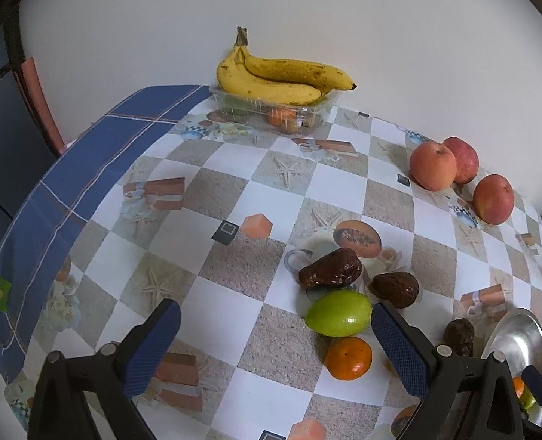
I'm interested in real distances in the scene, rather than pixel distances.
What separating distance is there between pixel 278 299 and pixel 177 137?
286 mm

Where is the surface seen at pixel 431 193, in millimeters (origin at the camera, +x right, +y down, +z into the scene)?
(229, -41, 270)

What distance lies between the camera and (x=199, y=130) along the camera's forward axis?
1.097 ft

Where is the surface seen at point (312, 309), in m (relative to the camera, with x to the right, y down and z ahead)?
(0.032, 0.070, 0.167)

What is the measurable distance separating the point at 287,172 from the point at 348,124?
0.17 meters

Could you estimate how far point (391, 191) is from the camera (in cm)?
26.0

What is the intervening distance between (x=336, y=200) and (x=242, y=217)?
0.11 metres

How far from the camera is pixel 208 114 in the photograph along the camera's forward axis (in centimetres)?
36.4

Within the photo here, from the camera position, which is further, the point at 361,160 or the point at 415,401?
the point at 361,160

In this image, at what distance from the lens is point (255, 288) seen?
19.8cm

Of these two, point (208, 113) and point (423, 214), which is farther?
point (208, 113)

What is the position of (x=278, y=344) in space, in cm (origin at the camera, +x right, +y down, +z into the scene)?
(0.6, 10.3, 16.9)

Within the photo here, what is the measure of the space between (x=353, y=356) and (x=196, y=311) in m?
0.14

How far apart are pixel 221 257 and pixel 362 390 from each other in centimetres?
17.9

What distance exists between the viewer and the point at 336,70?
0.26 metres

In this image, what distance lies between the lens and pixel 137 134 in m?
0.34

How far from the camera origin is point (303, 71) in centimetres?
28.1

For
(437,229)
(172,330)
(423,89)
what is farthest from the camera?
(423,89)

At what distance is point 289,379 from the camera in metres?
0.15

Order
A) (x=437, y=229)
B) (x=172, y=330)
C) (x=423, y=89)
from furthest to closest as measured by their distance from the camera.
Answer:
(x=423, y=89), (x=437, y=229), (x=172, y=330)

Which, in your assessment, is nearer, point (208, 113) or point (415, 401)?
point (415, 401)

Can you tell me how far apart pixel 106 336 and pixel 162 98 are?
1.567 ft

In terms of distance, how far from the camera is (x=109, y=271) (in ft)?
0.65
